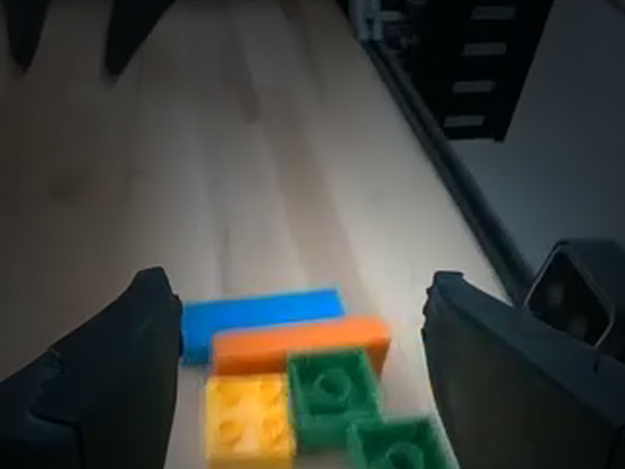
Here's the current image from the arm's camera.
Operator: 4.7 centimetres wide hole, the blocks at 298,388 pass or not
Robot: Yes.
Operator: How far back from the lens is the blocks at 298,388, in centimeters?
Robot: 24 centimetres.
